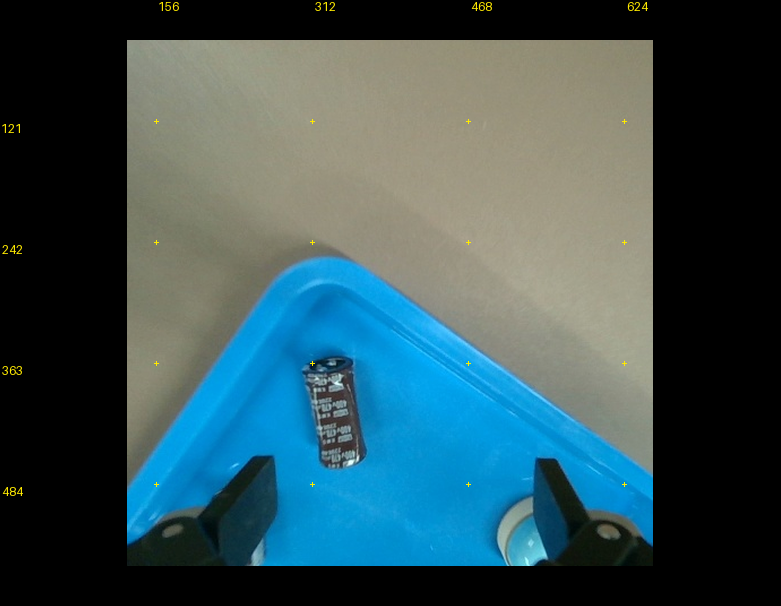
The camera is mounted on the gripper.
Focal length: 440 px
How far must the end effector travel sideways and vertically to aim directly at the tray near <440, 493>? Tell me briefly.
The offset is 0.6 inches right and 2.8 inches down.

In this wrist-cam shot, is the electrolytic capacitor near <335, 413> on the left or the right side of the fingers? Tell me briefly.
It's left for the electrolytic capacitor near <335, 413>.

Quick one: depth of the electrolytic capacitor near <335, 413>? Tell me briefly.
Close to 10.0 inches.

